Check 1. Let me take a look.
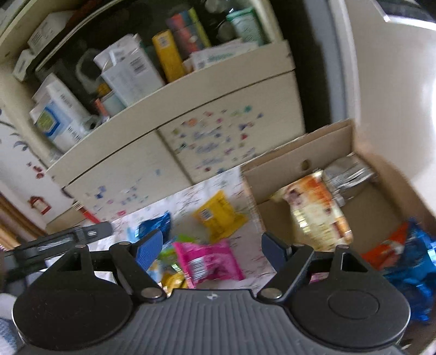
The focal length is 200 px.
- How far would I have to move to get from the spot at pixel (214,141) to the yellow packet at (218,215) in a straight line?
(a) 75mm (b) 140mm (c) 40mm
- (b) 140mm
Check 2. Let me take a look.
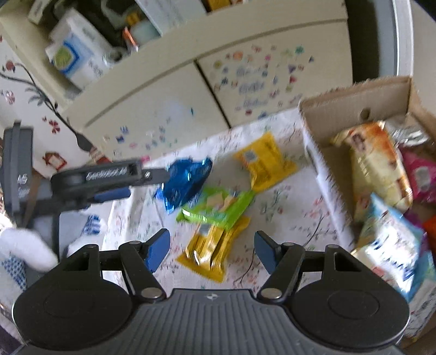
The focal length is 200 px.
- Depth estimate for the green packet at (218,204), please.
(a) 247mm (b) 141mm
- (a) 247mm
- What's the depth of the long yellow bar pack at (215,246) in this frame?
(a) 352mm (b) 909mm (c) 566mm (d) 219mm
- (d) 219mm
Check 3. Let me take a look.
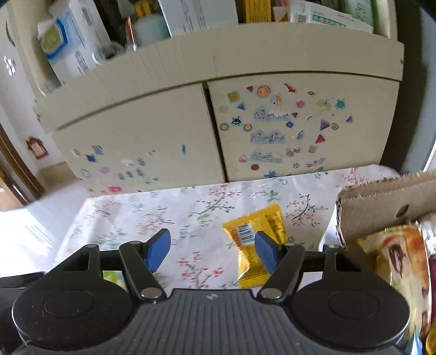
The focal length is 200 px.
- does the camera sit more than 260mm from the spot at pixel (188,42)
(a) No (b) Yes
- (a) No
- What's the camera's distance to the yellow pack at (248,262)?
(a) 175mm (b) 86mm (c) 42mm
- (a) 175mm
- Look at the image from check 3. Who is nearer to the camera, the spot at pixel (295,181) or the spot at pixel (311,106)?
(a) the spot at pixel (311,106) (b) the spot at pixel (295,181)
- (a) the spot at pixel (311,106)
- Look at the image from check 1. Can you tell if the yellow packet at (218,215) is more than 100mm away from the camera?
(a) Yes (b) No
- (a) Yes
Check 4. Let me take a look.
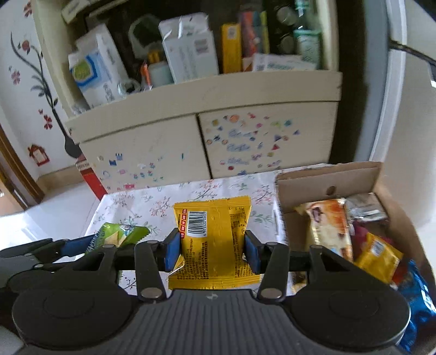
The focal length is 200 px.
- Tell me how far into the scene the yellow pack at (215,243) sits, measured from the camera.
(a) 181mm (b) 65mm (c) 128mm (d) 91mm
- (c) 128mm
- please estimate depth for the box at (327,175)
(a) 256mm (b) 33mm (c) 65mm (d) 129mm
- (a) 256mm
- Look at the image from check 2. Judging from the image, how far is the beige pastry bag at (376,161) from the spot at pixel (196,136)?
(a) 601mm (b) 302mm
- (b) 302mm
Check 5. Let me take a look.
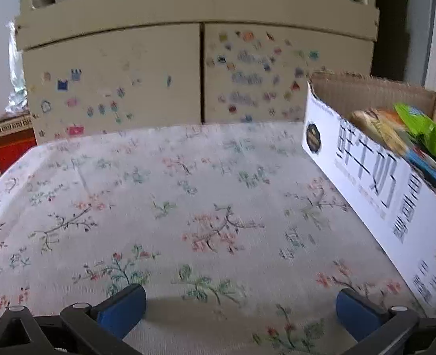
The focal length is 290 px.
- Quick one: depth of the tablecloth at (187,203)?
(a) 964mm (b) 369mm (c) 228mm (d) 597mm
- (c) 228mm
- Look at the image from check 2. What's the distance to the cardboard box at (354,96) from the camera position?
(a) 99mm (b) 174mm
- (b) 174mm
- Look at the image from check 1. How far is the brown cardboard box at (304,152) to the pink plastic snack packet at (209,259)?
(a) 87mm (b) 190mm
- (b) 190mm
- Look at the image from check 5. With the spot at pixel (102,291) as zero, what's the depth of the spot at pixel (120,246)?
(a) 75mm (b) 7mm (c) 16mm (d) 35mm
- (d) 35mm
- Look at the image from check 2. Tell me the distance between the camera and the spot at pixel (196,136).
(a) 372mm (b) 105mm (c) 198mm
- (a) 372mm
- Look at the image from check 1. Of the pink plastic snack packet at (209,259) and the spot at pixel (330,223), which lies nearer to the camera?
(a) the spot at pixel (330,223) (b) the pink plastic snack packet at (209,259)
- (a) the spot at pixel (330,223)
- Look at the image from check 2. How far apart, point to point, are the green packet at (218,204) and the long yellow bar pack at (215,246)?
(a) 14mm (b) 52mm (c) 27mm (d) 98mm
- (b) 52mm
